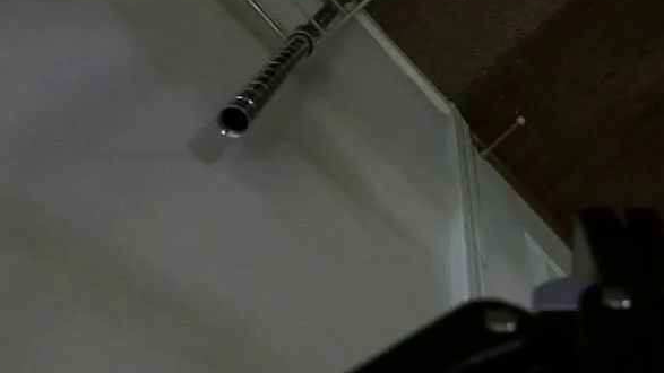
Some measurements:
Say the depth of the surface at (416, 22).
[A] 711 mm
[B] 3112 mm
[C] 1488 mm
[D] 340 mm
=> [C]
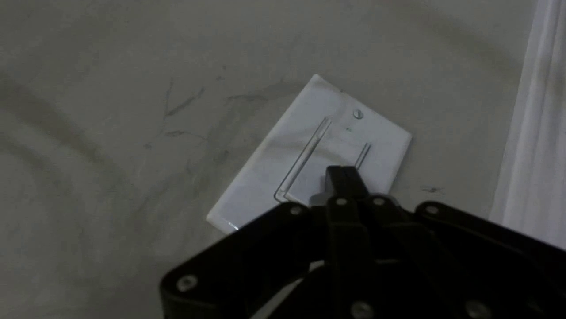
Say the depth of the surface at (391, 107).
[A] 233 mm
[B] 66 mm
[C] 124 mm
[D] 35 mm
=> [A]
